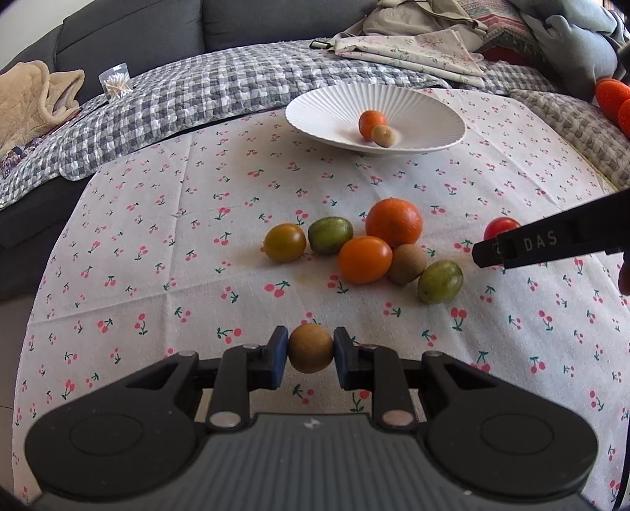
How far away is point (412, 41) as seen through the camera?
51.8 cm

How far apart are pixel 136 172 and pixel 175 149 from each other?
68 millimetres

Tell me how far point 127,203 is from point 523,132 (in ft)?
1.940

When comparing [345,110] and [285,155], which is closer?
[285,155]

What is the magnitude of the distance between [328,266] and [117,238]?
0.747ft

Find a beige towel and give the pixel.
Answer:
(35, 98)

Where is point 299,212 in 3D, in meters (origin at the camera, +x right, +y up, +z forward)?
(-0.011, 0.047, 0.262)

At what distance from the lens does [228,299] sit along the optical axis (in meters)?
0.207

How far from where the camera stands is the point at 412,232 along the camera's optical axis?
7.83 inches

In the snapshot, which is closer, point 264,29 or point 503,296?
point 503,296

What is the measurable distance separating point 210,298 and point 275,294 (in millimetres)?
50

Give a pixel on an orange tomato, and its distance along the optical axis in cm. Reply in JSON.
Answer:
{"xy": [365, 259], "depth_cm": 19.1}

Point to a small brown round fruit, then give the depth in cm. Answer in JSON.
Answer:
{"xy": [310, 348], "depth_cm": 13.7}

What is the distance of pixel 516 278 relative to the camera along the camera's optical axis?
0.193 meters

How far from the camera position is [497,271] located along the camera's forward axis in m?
0.199

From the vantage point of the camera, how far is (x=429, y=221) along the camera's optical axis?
9.41 inches

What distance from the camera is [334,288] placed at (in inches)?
8.11

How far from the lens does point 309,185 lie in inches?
11.08

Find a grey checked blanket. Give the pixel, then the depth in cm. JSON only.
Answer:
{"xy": [189, 98], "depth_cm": 39.7}

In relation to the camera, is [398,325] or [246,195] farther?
[246,195]

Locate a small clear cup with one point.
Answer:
(115, 82)

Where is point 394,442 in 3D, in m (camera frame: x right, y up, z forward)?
(0.017, -0.037, 0.052)
